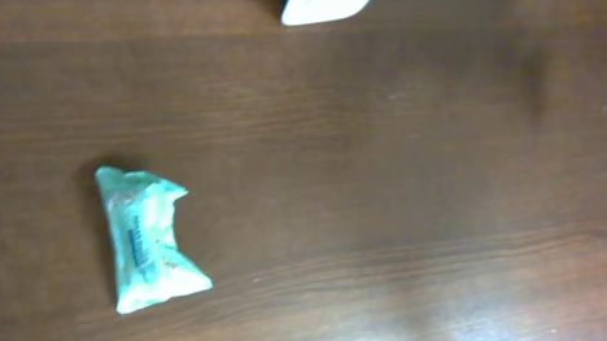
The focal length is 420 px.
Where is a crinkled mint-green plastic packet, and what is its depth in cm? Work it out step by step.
Position in the image: (158, 276)
Edge pixels: (144, 171), (165, 300)
Apparent span = √((165 − 144)² + (300 − 171)²) = 131 px
True span ≈ 11.3 cm
Depth = focal length × true span ÷ apparent span = 420 × 11.3 ÷ 131 = 36.2 cm
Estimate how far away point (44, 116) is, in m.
0.365
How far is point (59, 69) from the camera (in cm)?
36.7
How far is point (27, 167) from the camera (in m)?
0.362
